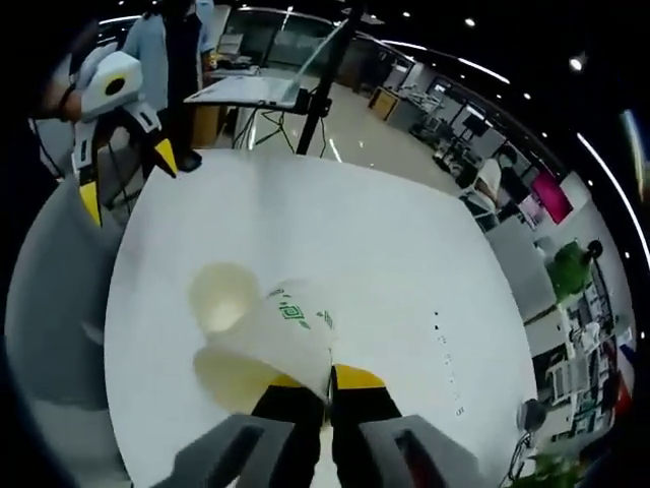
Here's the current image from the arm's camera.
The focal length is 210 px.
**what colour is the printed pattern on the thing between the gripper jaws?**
The printed pattern is green.

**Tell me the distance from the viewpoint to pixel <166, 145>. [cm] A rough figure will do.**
19 cm

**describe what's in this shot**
A gripper with yellow-tipped jaws is at a pale cup with a printed pattern on a white table, with a second gripper at upper left and an office in the background.

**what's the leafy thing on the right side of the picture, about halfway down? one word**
Plant

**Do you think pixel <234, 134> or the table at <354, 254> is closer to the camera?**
the table at <354, 254>

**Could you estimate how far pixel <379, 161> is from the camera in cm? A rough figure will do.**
234 cm

